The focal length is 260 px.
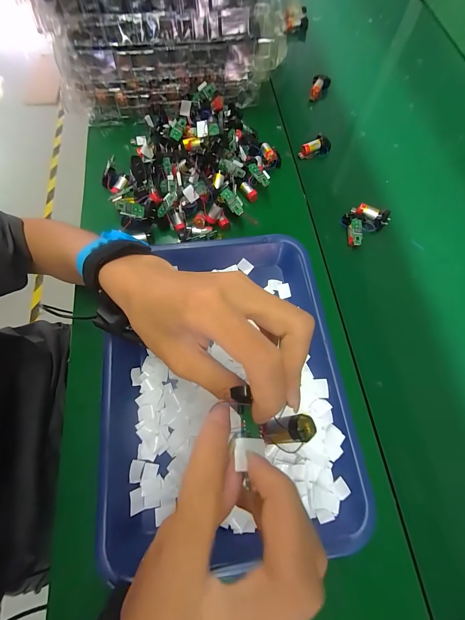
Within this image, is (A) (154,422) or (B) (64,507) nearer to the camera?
(A) (154,422)

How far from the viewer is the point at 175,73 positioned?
39.3 cm

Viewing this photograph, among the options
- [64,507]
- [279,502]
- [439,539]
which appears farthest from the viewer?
[64,507]

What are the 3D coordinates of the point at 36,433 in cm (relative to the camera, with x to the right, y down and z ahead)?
(-24.7, 15.6, 33.3)

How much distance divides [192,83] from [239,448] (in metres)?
0.528

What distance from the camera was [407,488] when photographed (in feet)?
1.088

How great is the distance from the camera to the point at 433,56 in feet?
1.703

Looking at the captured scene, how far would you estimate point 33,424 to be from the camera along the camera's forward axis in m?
0.332

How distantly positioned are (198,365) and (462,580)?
1.118ft

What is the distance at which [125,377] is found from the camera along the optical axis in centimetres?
29.4

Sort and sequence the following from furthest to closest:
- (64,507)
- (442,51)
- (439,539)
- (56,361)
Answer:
(442,51), (56,361), (64,507), (439,539)

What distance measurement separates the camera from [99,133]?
1.485 feet

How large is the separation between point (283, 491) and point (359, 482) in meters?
0.194

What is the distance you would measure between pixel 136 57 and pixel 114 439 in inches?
19.58

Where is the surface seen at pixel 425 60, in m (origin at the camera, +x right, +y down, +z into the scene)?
(0.381, -0.494, 0.522)

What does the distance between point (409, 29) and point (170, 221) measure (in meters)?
0.779

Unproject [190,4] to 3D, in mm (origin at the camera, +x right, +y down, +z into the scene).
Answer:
(-54, -391, 338)

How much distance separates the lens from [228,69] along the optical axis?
16.22 inches

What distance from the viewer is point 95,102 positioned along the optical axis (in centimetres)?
42.7

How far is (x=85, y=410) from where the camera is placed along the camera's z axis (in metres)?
0.388

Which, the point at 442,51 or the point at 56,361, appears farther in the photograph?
the point at 442,51

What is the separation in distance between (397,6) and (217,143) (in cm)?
70.0

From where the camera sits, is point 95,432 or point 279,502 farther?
point 95,432
